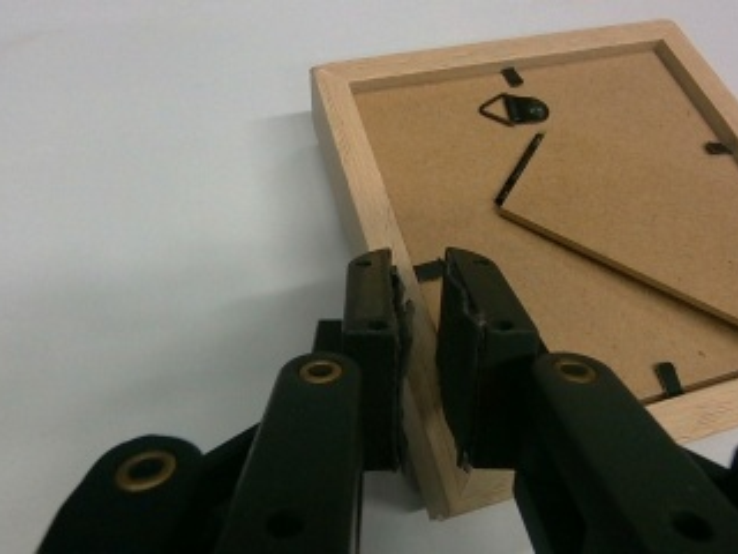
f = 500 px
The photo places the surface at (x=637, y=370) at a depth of 4in.
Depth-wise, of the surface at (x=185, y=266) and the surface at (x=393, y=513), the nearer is the surface at (x=393, y=513).
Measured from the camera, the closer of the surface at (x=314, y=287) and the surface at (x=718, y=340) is the surface at (x=718, y=340).
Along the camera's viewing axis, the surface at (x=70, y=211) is 6in out.
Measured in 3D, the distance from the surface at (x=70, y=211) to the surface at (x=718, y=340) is 7in.
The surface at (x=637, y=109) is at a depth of 6in.
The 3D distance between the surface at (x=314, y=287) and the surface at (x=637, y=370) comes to 3in.
